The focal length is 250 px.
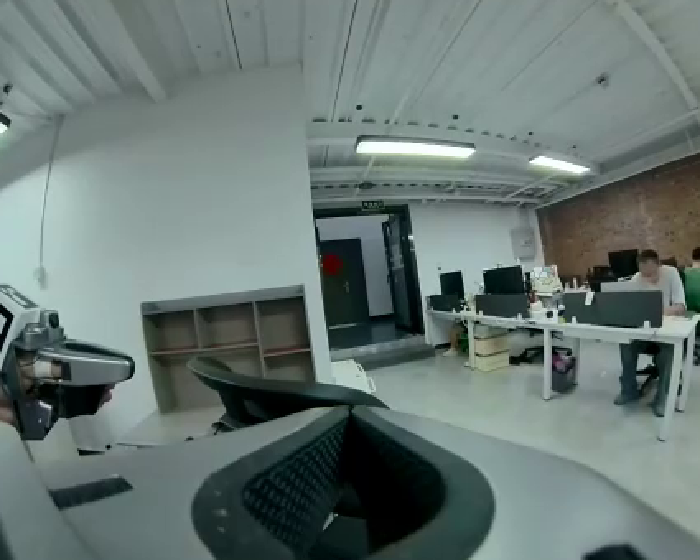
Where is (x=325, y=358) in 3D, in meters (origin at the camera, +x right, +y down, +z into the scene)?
(-0.139, 0.442, 1.359)

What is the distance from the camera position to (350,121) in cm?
235.4

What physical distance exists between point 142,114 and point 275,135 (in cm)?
106.2

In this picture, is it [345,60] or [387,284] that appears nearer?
[345,60]

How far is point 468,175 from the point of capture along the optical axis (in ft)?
11.470

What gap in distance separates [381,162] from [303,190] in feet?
7.065

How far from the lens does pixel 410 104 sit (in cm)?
216.9

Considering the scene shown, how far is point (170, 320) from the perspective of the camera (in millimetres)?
1225

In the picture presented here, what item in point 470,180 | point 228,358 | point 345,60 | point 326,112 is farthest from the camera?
point 470,180

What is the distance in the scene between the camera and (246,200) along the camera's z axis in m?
1.382

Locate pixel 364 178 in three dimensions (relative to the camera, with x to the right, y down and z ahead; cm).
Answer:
(20.9, -142.2, 336.0)

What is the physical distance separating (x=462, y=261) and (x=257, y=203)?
168.59 inches

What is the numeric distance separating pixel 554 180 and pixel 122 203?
19.777ft

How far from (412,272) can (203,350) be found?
13.092 ft

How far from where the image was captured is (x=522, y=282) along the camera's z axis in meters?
2.337

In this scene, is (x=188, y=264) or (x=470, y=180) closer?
(x=188, y=264)

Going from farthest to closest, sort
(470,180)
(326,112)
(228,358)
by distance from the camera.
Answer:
(470,180)
(326,112)
(228,358)

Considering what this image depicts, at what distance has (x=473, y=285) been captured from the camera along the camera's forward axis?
464.7cm

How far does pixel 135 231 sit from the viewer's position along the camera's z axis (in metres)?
1.257

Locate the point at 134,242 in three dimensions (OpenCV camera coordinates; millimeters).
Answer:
(-1340, -242, 1252)

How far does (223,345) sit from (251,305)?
269 mm

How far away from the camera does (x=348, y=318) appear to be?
15.830 feet

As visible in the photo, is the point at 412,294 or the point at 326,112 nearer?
the point at 326,112
